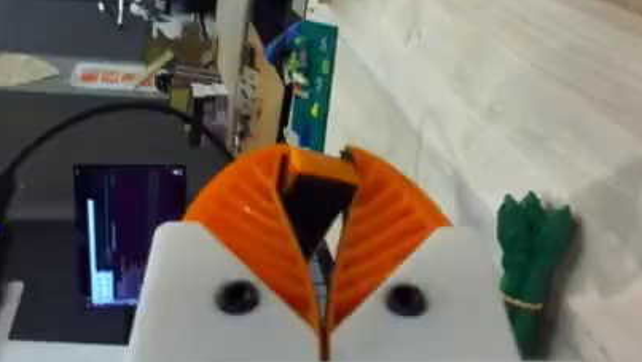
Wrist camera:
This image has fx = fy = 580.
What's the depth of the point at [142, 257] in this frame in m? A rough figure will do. ~2.2 m
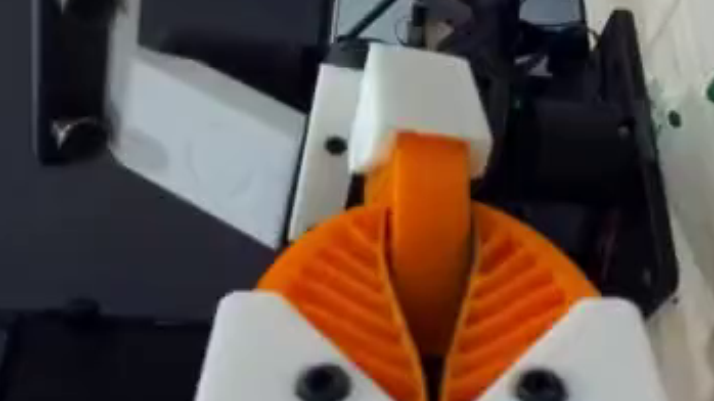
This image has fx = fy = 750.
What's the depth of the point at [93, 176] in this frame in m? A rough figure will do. ~2.5 m
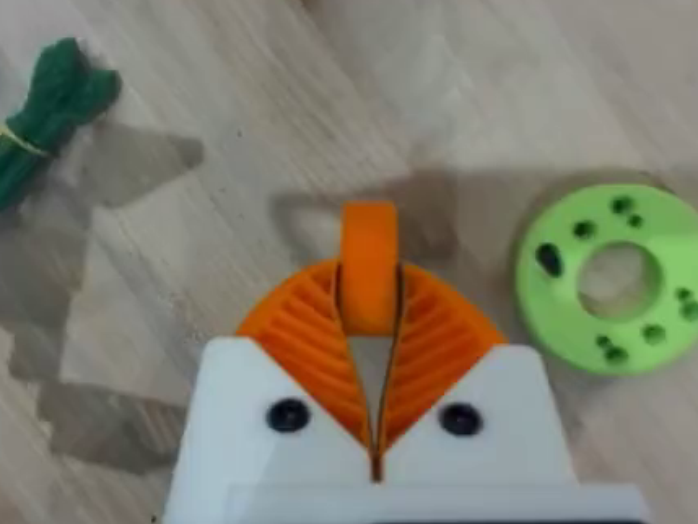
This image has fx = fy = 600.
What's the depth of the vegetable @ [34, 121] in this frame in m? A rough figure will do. ~0.3 m
